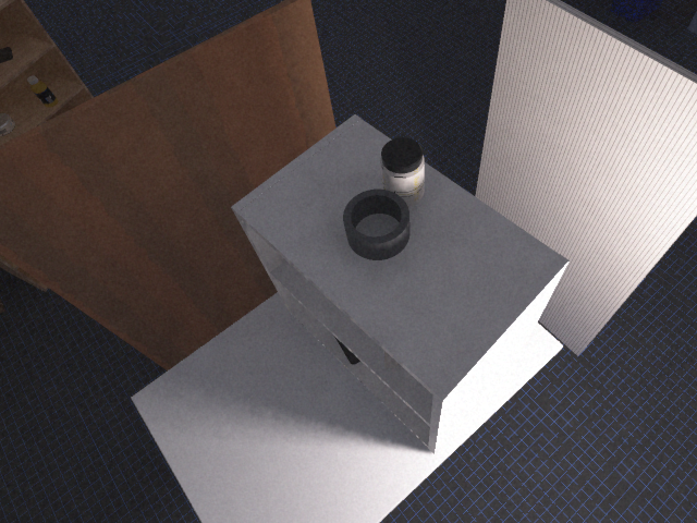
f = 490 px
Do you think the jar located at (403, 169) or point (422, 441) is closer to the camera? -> It looks like the jar located at (403, 169) is nearer.
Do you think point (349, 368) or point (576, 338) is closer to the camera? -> It looks like point (349, 368) is nearer.
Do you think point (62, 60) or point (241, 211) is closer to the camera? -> It looks like point (241, 211) is nearer.
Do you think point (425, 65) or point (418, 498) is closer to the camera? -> It looks like point (418, 498) is nearer.
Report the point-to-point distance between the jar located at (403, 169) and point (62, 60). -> ~1.67 m
